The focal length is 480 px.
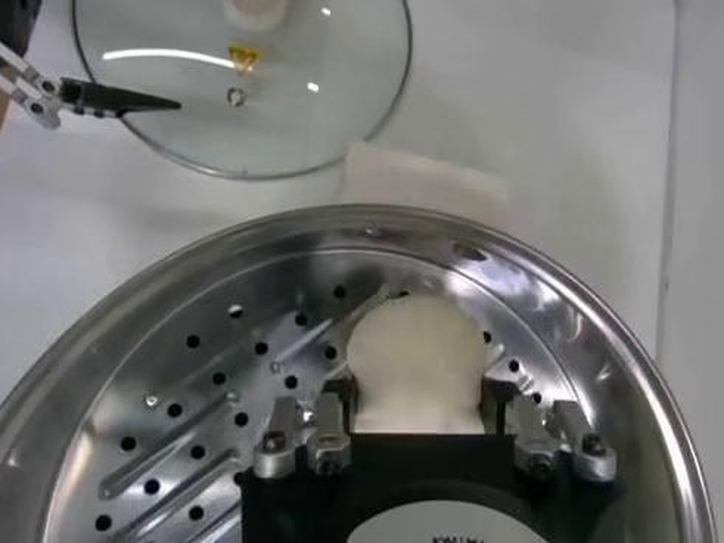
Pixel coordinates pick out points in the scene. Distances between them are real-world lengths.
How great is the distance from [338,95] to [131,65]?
0.569 feet

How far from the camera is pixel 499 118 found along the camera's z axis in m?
0.465

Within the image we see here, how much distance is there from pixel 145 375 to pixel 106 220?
20.6 centimetres

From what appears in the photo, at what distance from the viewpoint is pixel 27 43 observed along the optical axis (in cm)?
40.8

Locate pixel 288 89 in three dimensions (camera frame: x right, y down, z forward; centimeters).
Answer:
(-6.5, -16.2, 43.5)

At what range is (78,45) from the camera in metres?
0.412

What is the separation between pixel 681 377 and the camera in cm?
43.3

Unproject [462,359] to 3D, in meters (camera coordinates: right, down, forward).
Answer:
(0.046, 0.040, 0.218)

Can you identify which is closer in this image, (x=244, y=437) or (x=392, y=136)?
(x=244, y=437)

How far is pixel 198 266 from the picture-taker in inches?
7.29

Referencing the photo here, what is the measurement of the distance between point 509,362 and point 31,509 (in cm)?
23.6

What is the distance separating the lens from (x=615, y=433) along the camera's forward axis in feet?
0.830

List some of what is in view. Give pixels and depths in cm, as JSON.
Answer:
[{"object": "baozi", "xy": [413, 366], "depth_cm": 22.0}, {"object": "perforated tray", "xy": [198, 413], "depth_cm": 24.4}]

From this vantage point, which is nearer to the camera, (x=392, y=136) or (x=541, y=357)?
(x=541, y=357)

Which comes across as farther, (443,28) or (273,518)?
(443,28)

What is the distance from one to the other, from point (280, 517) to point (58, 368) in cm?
10.0

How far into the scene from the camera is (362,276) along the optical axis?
0.857 ft

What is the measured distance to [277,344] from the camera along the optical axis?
0.255 meters
